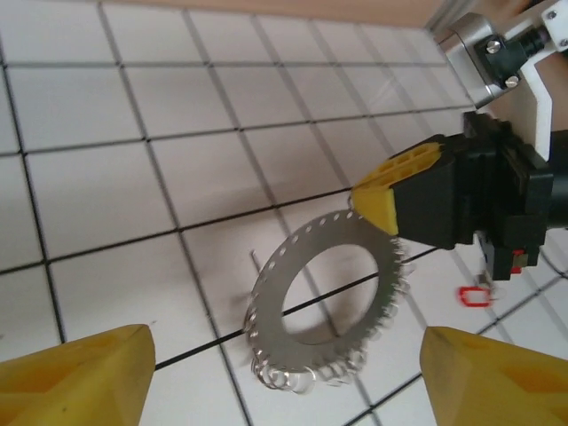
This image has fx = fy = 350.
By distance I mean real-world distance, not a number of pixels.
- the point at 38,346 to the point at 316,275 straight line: 22.3 cm
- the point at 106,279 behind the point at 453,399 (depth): 18.8 cm
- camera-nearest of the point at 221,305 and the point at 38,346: the point at 38,346
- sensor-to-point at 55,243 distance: 26.5 cm
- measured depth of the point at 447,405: 8.1 cm
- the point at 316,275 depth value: 33.6 cm
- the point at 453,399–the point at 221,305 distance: 23.1 cm
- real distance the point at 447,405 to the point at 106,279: 25.4 cm
